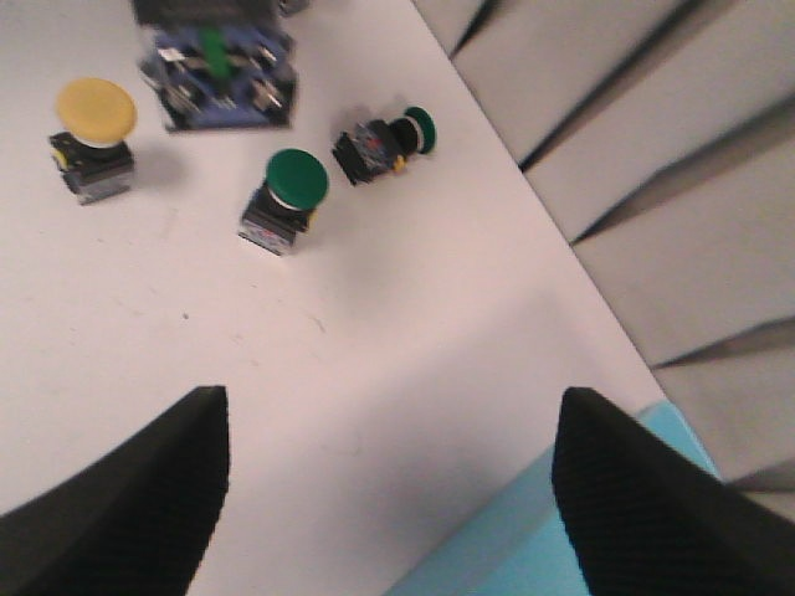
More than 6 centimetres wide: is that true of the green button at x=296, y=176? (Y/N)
N.
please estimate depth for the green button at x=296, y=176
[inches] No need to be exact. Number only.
14
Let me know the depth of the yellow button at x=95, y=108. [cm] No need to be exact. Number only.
32
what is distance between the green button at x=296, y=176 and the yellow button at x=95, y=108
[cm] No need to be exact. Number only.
11
